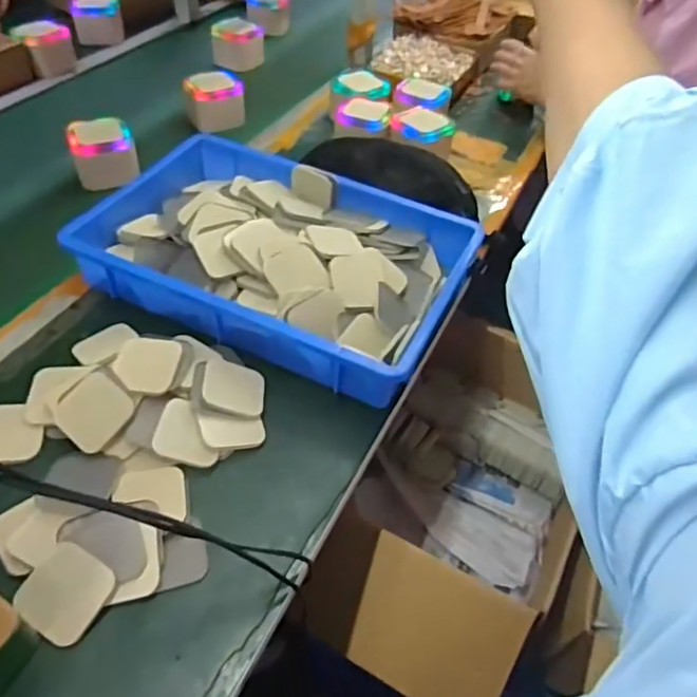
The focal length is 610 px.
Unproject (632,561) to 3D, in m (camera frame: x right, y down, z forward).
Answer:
(0.106, 0.080, 0.229)

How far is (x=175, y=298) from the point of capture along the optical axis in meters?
0.702

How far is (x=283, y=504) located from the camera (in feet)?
1.968

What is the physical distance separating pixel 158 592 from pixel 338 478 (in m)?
0.196

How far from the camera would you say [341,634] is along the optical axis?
27.88 inches

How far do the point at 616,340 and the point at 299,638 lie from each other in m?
0.585

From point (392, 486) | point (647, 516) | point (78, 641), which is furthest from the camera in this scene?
point (392, 486)

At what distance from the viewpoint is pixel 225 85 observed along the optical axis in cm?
107.6

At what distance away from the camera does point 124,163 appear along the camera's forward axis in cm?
92.6

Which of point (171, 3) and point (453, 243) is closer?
point (453, 243)

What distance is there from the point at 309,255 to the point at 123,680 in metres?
0.455

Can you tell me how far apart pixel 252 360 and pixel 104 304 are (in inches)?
8.04

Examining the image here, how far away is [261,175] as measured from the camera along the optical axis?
895mm

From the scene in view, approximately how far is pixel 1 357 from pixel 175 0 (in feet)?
3.585

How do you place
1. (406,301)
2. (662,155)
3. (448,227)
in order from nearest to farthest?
1. (662,155)
2. (406,301)
3. (448,227)

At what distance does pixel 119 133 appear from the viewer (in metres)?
0.919

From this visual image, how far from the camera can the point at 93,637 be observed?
0.493 metres

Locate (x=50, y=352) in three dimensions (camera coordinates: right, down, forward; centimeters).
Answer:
(-33.7, 0.4, 69.1)

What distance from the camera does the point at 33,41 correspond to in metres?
1.144

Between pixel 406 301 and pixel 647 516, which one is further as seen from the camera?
pixel 406 301

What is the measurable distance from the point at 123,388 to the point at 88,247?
19.7cm

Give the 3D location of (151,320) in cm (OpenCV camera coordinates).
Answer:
(-23.2, -3.3, 71.9)
